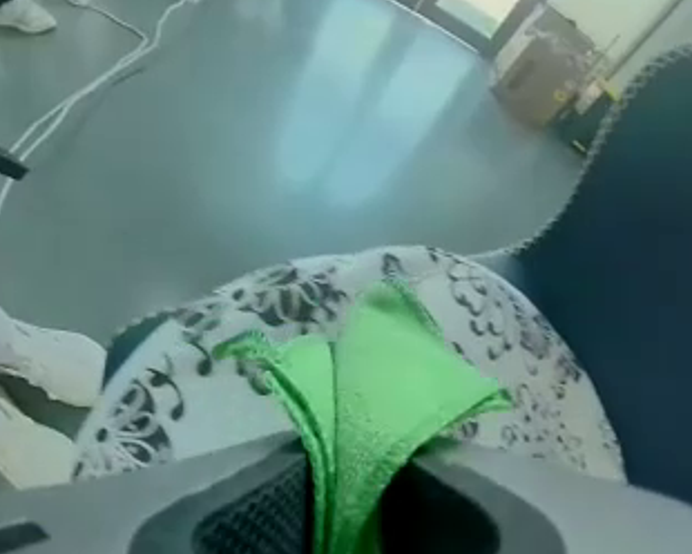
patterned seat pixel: (523, 347)
